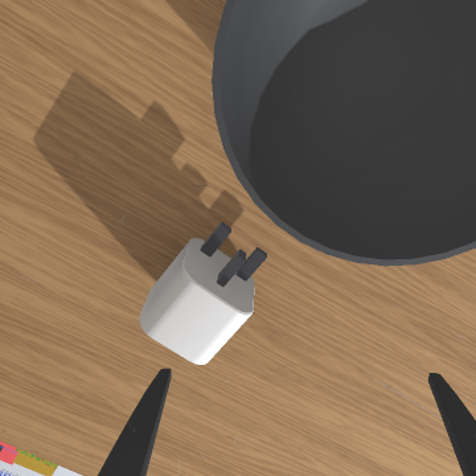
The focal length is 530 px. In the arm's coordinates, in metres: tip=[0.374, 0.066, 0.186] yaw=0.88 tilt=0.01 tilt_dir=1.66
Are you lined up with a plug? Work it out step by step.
Plug: pixel (201, 298)
Where the gripper would land: (288, 237)
Gap right in the image ≈ -0.039 m
Gap up in the image ≈ -0.010 m
Image right, in the arm's axes = (cos(yaw), sin(yaw)) = (cos(0.88), sin(0.88)) = (0.637, 0.771)
Image up, in the arm's axes = (-sin(yaw), cos(yaw)) = (-0.771, 0.637)
Move = gap right * image right + gap up * image up = -0.039 * (0.637, 0.771) + (-0.010) * (-0.771, 0.637) = (-0.017, -0.036) m
Goal = tip + move = (0.374, 0.066) + (-0.017, -0.036) = (0.357, 0.030) m
Distance to move = sqrt((-0.017)^2 + (-0.036)^2) = 0.040 m
Lined up (within 0.02 m)? 0.040 >= 0.02, so no
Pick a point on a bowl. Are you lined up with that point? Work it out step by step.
Bowl: pixel (407, 115)
Where the gripper would land: (288, 237)
Gap right in the image ≈ 0.053 m
Gap up in the image ≈ 0.063 m
Image right, in the arm's axes = (cos(yaw), sin(yaw)) = (cos(0.88), sin(0.88)) = (0.637, 0.771)
Image up, in the arm's axes = (-sin(yaw), cos(yaw)) = (-0.771, 0.637)
Move = gap right * image right + gap up * image up = 0.053 * (0.637, 0.771) + 0.063 * (-0.771, 0.637) = (-0.015, 0.081) m
Goal = tip + move = (0.374, 0.066) + (-0.015, 0.081) = (0.359, 0.147) m
Distance to move = sqrt((-0.015)^2 + 0.081^2) = 0.082 m
Lined up (within 0.02 m)? 0.082 >= 0.02, so no
